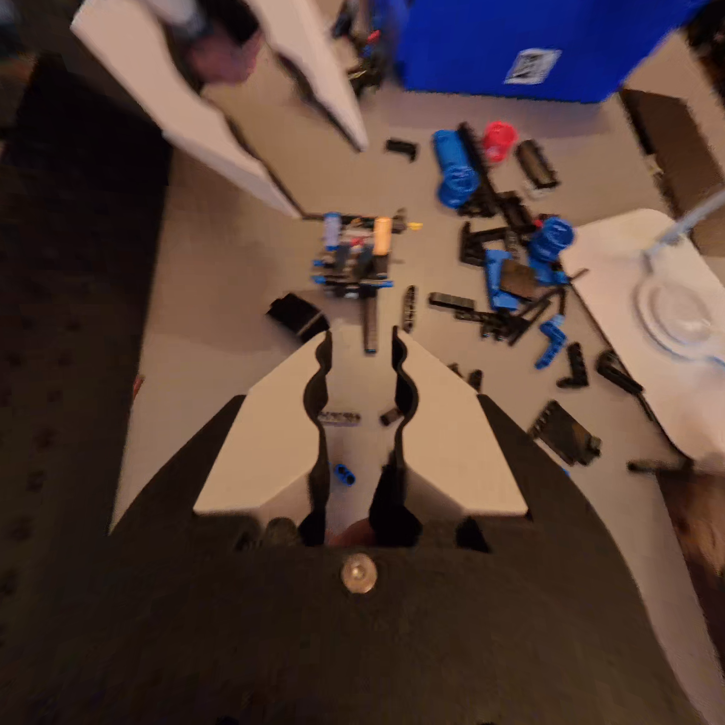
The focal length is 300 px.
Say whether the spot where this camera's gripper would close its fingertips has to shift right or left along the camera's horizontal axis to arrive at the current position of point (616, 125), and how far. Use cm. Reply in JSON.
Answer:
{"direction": "right", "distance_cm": 30.8}

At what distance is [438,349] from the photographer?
0.782 ft

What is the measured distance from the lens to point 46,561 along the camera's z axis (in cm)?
14.5

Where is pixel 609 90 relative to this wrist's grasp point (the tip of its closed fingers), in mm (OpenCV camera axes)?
(292, -307, 207)

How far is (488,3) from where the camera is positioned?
0.851 feet

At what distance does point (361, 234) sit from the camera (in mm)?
197

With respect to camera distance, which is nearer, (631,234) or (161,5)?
(161,5)

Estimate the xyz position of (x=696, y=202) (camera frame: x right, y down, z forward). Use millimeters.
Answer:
(385, -185, 350)

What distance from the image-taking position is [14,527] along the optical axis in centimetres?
14.6

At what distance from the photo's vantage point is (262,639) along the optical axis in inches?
1.67

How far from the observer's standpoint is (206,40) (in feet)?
0.49

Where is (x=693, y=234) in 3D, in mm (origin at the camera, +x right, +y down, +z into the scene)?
(361, -140, 332)

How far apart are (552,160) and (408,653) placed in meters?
0.44

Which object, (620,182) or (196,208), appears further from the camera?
(620,182)

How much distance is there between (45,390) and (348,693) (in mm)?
214

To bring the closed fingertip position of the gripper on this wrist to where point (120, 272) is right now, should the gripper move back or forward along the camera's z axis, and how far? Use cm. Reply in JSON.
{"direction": "forward", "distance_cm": 4.3}

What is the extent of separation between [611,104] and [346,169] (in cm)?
37.3

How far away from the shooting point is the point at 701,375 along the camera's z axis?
27.0 centimetres

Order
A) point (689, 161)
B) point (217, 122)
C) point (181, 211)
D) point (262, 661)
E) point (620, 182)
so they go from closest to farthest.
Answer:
point (262, 661)
point (217, 122)
point (181, 211)
point (620, 182)
point (689, 161)

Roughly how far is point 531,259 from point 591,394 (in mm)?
129

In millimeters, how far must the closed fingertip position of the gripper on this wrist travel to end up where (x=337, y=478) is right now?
102

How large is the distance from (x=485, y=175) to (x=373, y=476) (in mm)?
295

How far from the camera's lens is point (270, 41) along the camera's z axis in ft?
0.40

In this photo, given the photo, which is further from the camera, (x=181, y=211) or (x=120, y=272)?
(x=181, y=211)

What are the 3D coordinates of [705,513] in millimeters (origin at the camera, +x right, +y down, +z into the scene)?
(233, 102, 207)

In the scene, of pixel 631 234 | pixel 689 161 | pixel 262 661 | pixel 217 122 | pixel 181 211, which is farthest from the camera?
pixel 689 161

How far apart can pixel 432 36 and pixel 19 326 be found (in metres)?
0.39
